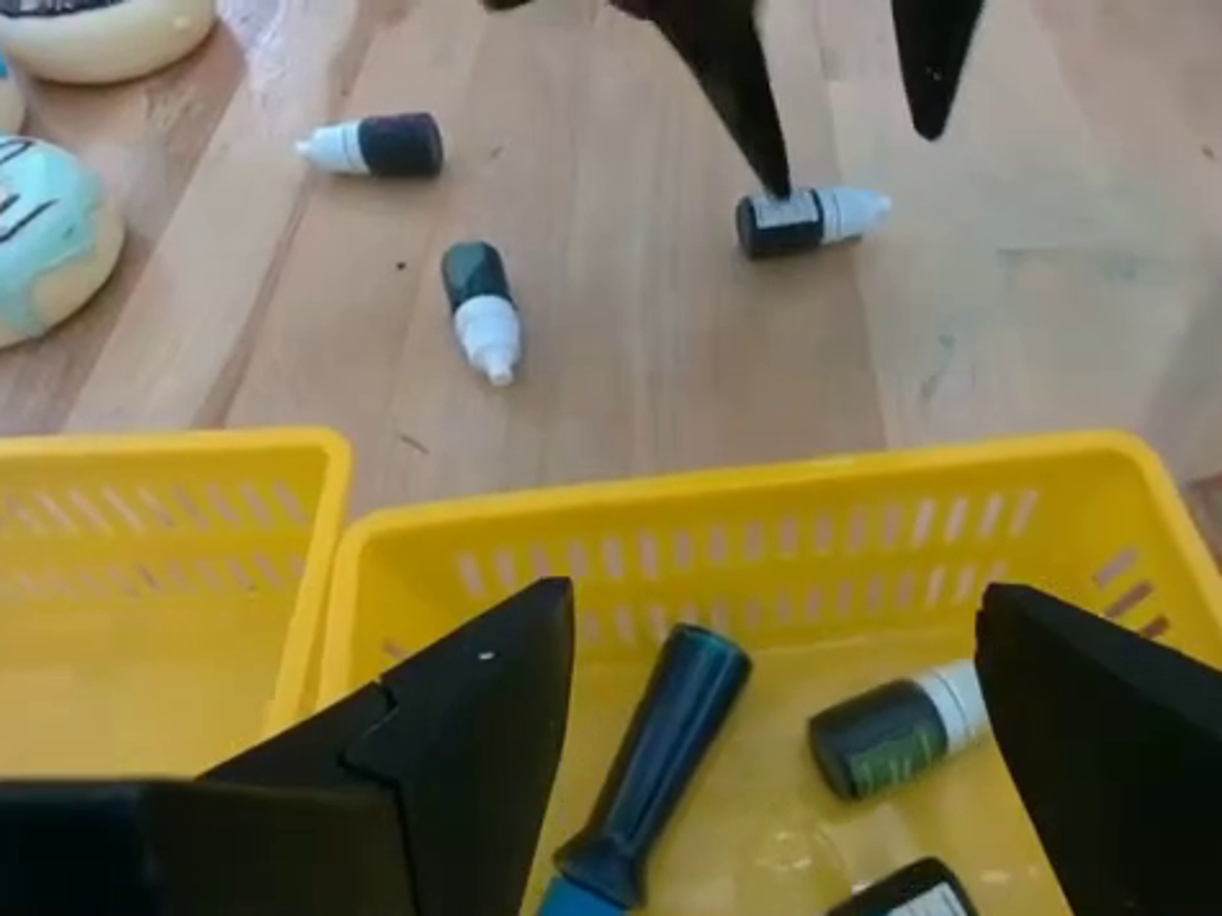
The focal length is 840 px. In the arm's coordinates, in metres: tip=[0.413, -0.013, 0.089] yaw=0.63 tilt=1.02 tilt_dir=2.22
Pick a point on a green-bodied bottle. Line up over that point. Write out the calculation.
Green-bodied bottle: at (893, 734)
Going straight down, the gripper lands at: (756, 800)
Offset right in the picture ≈ 0.028 m
Offset up in the picture ≈ 0.007 m
Picture right, in the arm's axes = (cos(yaw), sin(yaw)) = (cos(0.63), sin(0.63)) = (0.808, 0.589)
Picture up, in the arm's axes = (-sin(yaw), cos(yaw)) = (-0.589, 0.808)
Move = offset right × picture right + offset up × picture up = 0.028 × (0.808, 0.589) + 0.007 × (-0.589, 0.808) = (0.019, 0.022) m
New position = tip + move = (0.413, -0.013) + (0.019, 0.022) = (0.432, 0.009) m
Length of the move = √(0.019² + 0.022²) = 0.029 m
Lined up already (within 0.02 m)? 0.029 ≥ 0.02, so no
